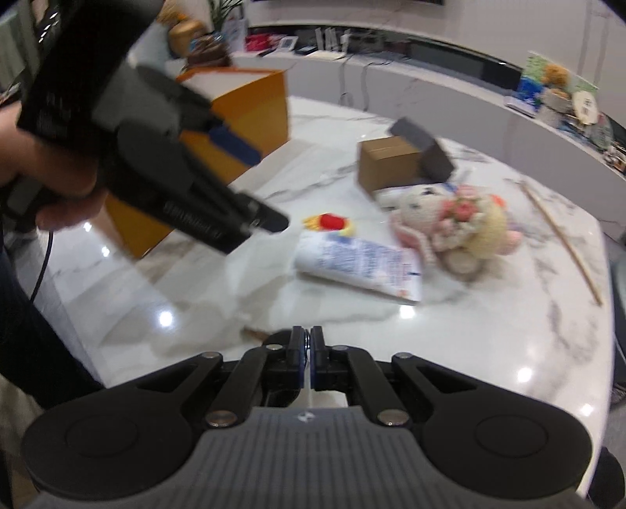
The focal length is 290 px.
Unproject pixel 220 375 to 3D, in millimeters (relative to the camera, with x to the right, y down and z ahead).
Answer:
(-27, 34, 83)

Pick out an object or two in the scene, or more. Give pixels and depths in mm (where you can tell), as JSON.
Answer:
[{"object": "black car key", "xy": [276, 337]}, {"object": "marble table", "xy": [489, 333], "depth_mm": 211}]

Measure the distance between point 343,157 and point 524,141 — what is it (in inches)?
42.74

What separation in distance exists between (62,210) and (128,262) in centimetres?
17.1

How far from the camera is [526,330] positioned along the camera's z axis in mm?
208

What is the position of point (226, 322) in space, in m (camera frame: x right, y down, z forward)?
(-0.067, 0.048, 0.231)

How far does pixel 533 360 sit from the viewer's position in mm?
189

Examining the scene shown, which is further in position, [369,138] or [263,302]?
[369,138]

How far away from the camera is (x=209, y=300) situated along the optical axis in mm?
246

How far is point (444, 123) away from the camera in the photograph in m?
1.122

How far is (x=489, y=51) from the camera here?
0.905m

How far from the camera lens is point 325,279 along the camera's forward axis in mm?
256

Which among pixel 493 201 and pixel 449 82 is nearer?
pixel 493 201

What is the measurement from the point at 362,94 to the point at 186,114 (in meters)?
1.379

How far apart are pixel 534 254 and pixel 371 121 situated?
1.140 ft

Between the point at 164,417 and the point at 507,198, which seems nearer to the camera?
the point at 164,417

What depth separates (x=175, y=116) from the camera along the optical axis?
144 millimetres

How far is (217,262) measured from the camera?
274 millimetres
